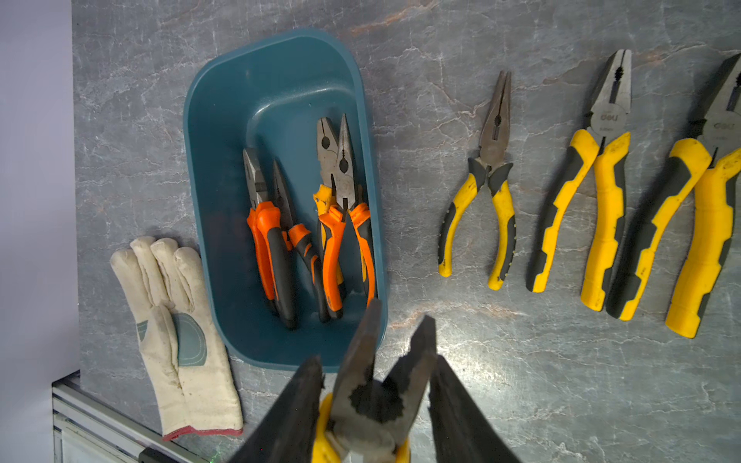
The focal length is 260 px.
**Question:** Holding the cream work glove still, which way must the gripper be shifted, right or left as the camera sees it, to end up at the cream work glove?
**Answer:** Left.

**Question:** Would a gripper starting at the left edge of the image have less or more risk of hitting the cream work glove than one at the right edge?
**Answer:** More.

